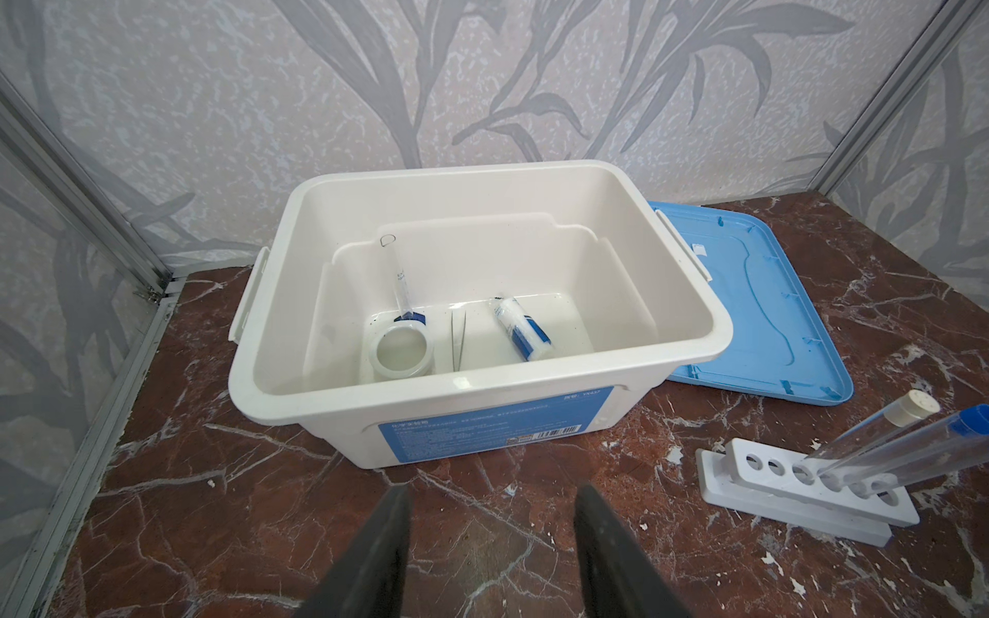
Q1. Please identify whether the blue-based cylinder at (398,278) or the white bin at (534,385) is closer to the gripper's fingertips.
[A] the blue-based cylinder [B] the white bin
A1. [B] the white bin

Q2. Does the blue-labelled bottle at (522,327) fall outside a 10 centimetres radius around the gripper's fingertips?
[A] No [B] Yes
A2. [B] Yes

